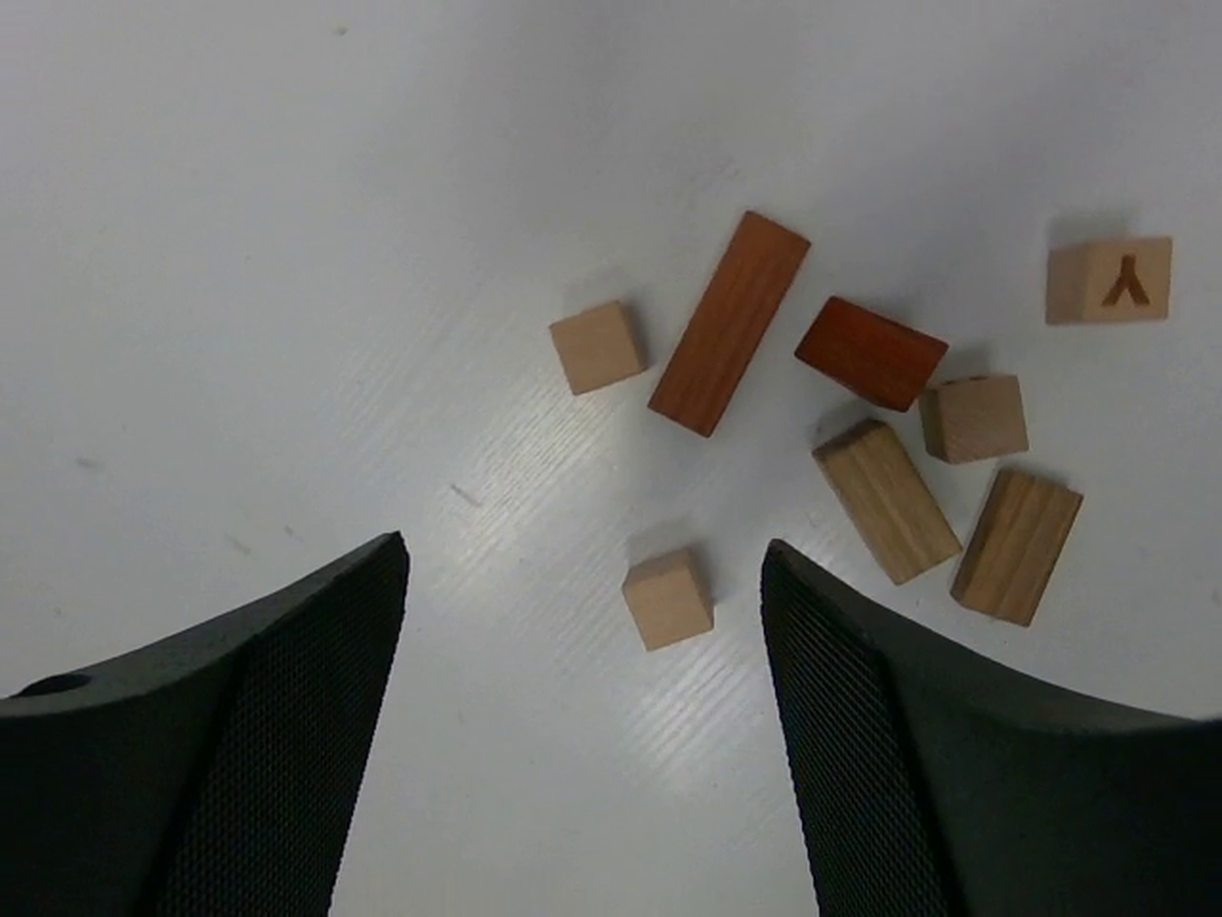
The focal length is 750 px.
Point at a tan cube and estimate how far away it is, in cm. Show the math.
Position in the image: (1110, 277)
Opposite edges: (1108, 240), (1110, 321)
Size in pixels = sqrt((1110 - 1108)^2 + (321 - 240)^2) = 81 px
Real size ≈ 2.9 cm
Distance = focal length * real size / size in pixels = 750 * 2.9 / 81 = 26.9 cm
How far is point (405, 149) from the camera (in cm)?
32.1
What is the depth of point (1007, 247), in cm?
29.7
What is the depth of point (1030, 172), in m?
0.292
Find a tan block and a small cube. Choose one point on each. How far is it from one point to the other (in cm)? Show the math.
Tan block: at (867, 467), depth ≈ 28.8 cm
Small cube: at (669, 600), depth ≈ 30.6 cm
Difference in the image plane ≈ 9.3 cm
Depth difference = 30.6 - 28.8 = 1.8 cm
Straight-line distance = sqrt(difference in the image plane^2 + depth difference^2) = sqrt(9.3^2 + 1.8^2) = 9.5 cm
